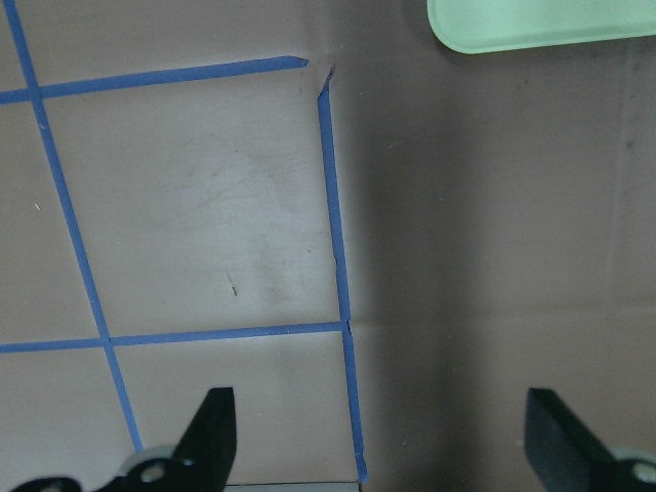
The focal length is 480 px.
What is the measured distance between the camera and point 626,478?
0.305 feet

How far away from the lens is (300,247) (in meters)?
0.436

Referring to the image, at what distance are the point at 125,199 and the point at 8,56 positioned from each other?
14.3 centimetres

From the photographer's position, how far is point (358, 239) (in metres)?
0.431

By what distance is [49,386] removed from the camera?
1.650 feet

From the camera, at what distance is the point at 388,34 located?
372 mm

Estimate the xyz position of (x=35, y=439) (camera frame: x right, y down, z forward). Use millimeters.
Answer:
(-334, 216, 529)

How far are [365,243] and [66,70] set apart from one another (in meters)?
0.288

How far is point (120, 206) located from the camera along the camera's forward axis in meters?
0.430

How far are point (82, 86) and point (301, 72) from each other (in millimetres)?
183

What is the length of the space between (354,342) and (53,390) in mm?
323

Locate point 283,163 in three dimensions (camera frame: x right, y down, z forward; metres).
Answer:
(-0.045, -0.070, 0.410)

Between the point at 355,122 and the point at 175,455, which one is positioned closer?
the point at 175,455

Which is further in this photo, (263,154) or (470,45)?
(263,154)

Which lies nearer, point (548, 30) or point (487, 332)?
point (548, 30)

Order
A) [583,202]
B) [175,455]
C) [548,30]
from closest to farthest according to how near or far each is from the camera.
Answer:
[175,455], [548,30], [583,202]

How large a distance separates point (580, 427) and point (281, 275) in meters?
0.352

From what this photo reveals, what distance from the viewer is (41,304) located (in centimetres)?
46.9

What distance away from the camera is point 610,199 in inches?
16.00

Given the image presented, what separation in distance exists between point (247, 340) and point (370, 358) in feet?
0.401

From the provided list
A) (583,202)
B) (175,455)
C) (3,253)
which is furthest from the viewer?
(3,253)

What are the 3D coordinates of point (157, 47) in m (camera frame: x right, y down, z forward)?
(-0.143, -0.157, 0.382)

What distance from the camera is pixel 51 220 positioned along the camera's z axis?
1.435ft
